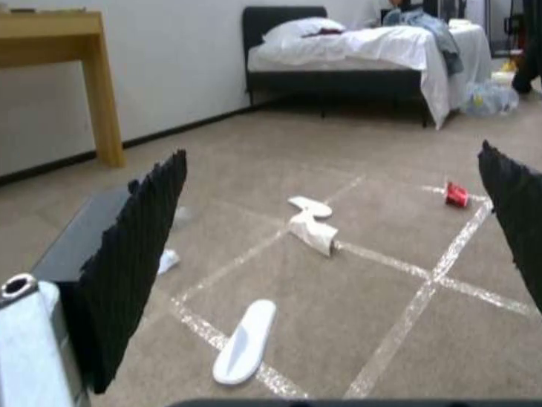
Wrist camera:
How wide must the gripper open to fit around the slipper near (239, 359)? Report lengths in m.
around 0.093 meters
